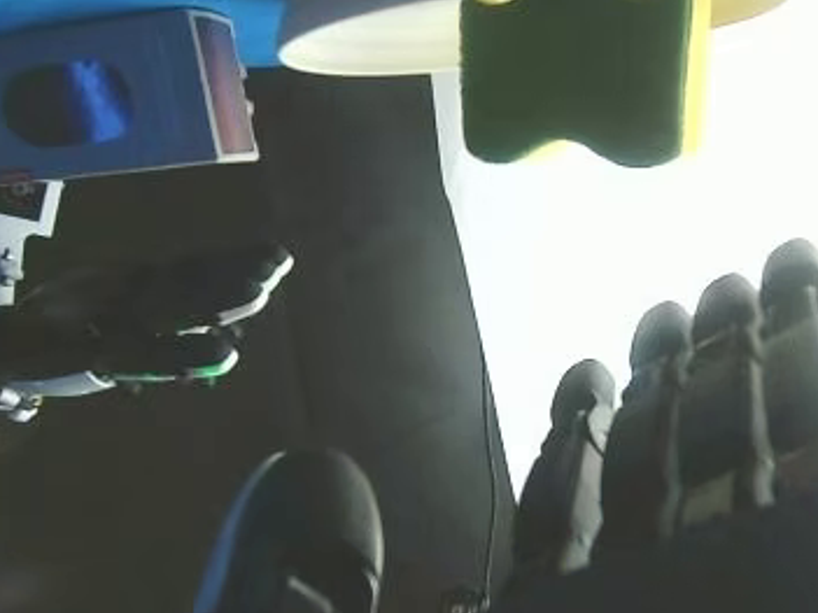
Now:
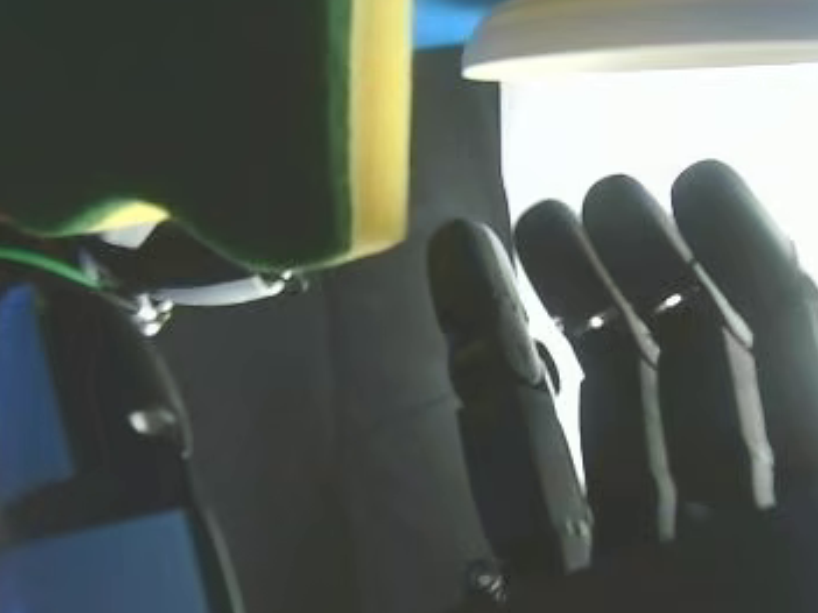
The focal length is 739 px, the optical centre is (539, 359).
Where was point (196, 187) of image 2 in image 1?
moved
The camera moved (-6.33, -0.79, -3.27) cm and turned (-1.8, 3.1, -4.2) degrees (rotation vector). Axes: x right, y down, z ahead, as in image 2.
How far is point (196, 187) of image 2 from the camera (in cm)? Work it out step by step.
Match in image 1: it moved, so can't triangulate
Estimated depth ≈ 14.9 cm
